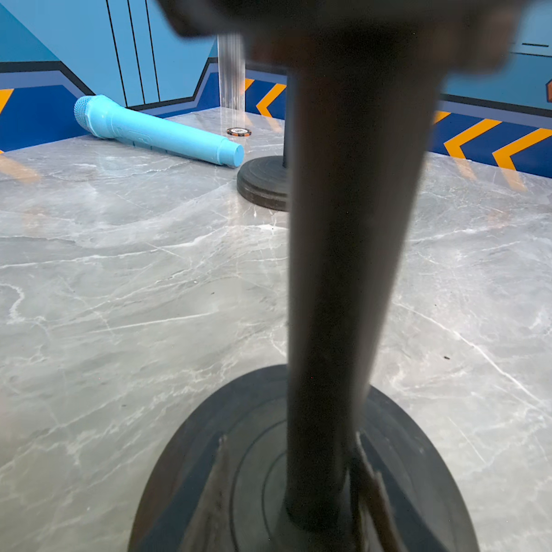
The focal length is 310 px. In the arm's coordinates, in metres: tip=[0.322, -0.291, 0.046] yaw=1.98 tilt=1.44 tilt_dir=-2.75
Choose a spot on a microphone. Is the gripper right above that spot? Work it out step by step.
Microphone: pixel (112, 121)
Where the gripper would land: (282, 500)
Gap right in the picture ≈ -0.229 m
Gap up in the picture ≈ 0.379 m
Picture right, in the arm's axes = (cos(yaw), sin(yaw)) = (cos(1.98), sin(1.98)) = (-0.398, 0.917)
Picture up, in the arm's axes = (-sin(yaw), cos(yaw)) = (-0.917, -0.398)
Move = gap right × picture right + gap up × picture up = -0.229 × (-0.398, 0.917) + 0.379 × (-0.917, -0.398) = (-0.256, -0.361) m
New position = tip + move = (0.322, -0.291) + (-0.256, -0.361) = (0.066, -0.652) m
Length of the move = √((-0.256)² + (-0.361)²) = 0.443 m
Lined up (within 0.02 m)? 0.443 ≥ 0.02, so no
